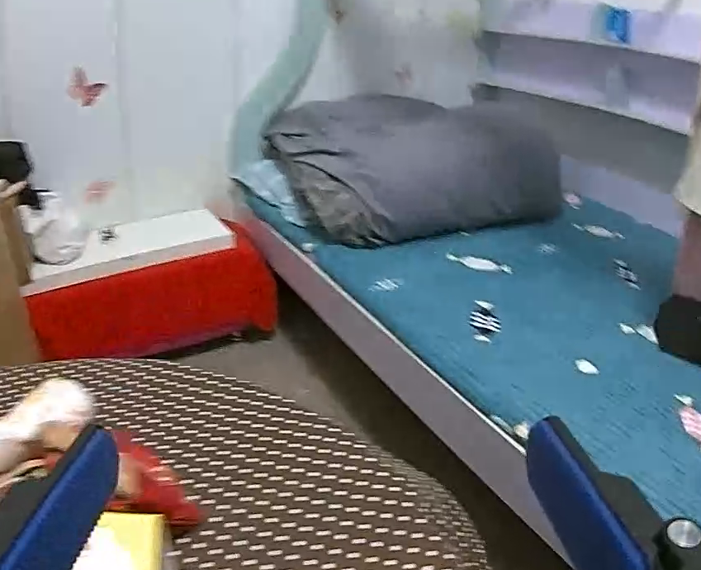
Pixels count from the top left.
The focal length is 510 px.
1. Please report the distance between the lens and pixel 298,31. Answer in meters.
Roughly 1.67 m.
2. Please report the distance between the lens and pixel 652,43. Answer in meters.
Roughly 1.41 m.
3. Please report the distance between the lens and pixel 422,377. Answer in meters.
Roughly 0.99 m.
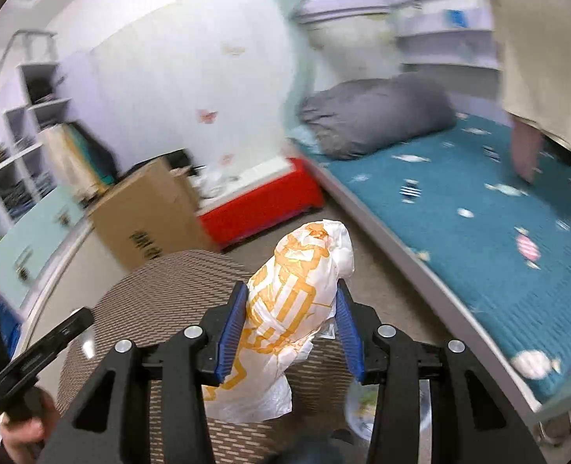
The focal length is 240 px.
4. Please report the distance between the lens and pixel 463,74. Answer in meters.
Roughly 1.02 m.
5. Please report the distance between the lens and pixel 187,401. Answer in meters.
Roughly 0.05 m.
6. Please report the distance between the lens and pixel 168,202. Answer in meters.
Roughly 1.09 m.
